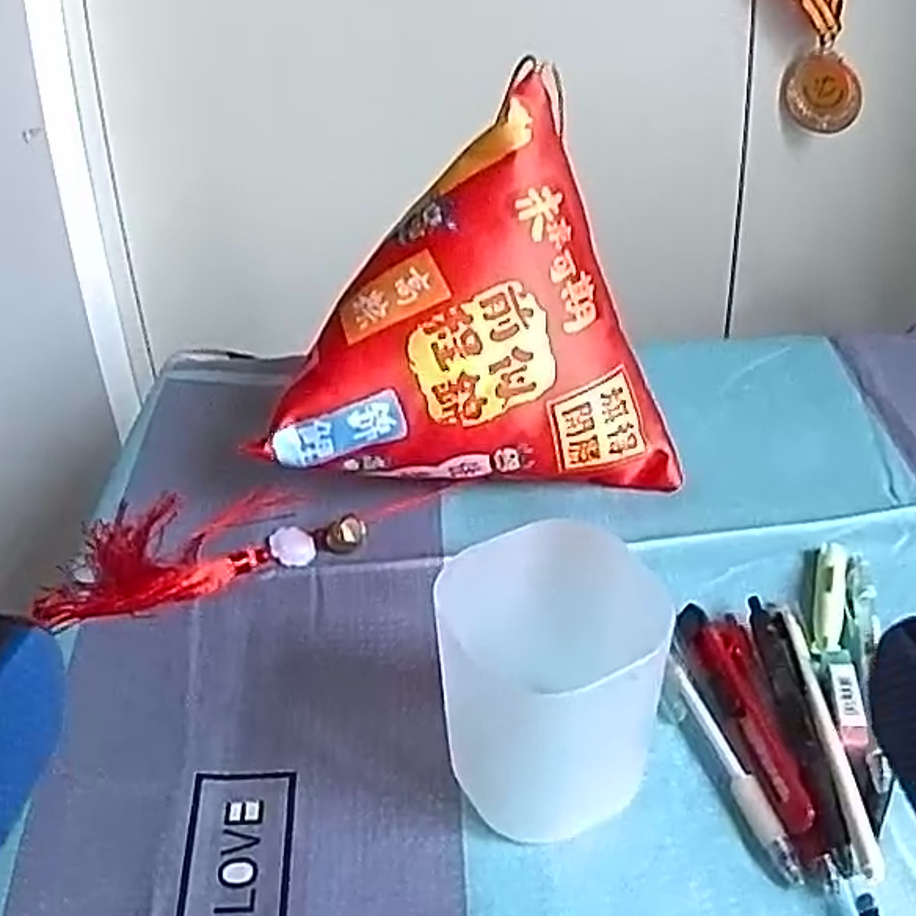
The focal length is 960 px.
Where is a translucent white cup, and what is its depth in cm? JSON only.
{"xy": [557, 625], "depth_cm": 29.9}
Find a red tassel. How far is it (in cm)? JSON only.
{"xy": [130, 574], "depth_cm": 42.0}
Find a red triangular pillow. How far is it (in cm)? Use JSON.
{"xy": [471, 355], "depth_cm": 41.4}
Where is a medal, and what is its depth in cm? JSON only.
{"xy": [819, 93], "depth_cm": 69.7}
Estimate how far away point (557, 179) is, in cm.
43.7
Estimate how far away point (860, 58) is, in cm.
69.6
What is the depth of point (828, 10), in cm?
66.2
